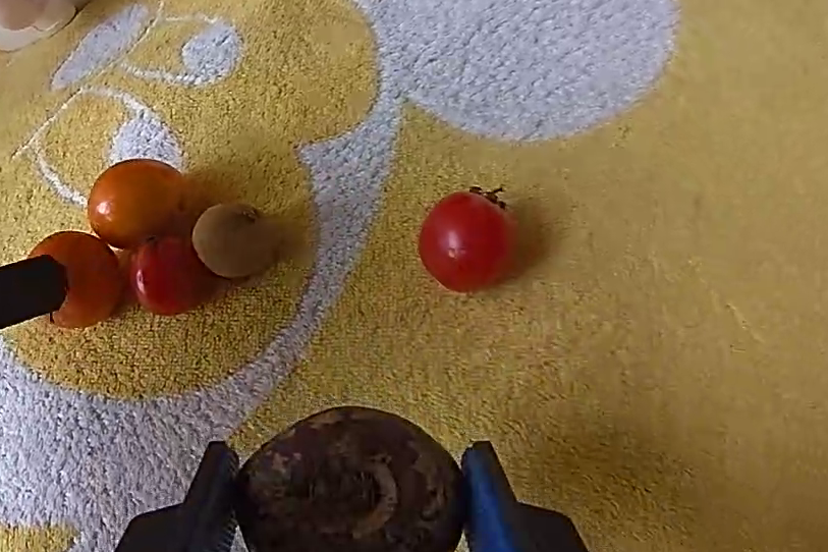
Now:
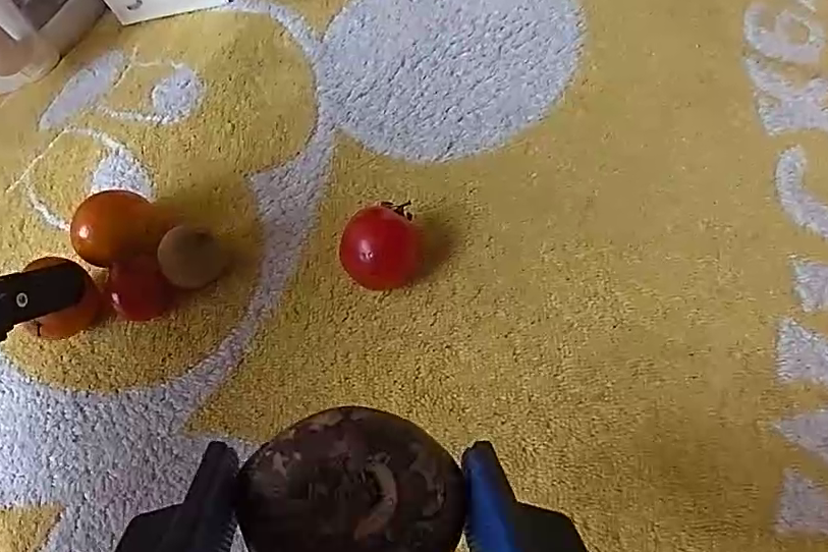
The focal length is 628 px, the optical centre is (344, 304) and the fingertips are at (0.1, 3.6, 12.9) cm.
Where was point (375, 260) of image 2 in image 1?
[463, 256]
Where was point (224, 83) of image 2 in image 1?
[268, 41]
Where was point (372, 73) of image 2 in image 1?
[443, 37]
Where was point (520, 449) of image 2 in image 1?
[630, 487]
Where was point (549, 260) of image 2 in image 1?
[656, 264]
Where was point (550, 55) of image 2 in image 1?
[644, 30]
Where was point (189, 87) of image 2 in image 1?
[227, 44]
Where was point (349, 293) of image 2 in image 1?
[426, 293]
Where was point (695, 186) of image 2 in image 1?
[803, 190]
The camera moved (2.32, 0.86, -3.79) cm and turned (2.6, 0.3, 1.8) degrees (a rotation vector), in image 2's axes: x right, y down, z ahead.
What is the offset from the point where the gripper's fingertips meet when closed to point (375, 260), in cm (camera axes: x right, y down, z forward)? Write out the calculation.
Match in image 1: (463, 256)
Lens distortion: small
Corrected for the turn = (463, 256) rotated by (-2.6, -0.3, -1.8) degrees = (458, 281)
Disparity in x = 458 - 375 = 83 px
Pixels from centre = 458 - 344 = 114 px
Depth = (focal length · move right - pixels from centre · move ahead) / disparity = (628 · 2.32 - 114 · (-3.79)) / 83 = (1456.96 - (-432.06)) / 83 = 1889.02 / 83 = 22.8 cm
Right of the camera = (x - centre x) · depth / focal length = (375 - 344) · 22.8 / 628 = 1.1 cm
Down from the camera = (y - centre y) · depth / focal length = (260 - 304) · 22.8 / 628 = -1.6 cm
Offset = (right, down, depth) - fingertips = (1.1, -1.6, 22.8) - (0.1, 3.6, 12.9) = (1.0, -5.2, 9.9) cm
Between the fingers? no
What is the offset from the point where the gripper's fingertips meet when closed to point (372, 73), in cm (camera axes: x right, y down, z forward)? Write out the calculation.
Match in image 1: (443, 37)
Lens distortion: too large to triangulate
Estimated depth ≈ 28.5 cm
Right of the camera ≈ 1.3 cm
Down from the camera ≈ -11.0 cm
Offset = (right, down, depth) - fingertips = (1.3, -11.0, 28.5) - (0.1, 3.6, 12.9) = (1.2, -14.6, 15.6) cm
Between the fingers? no
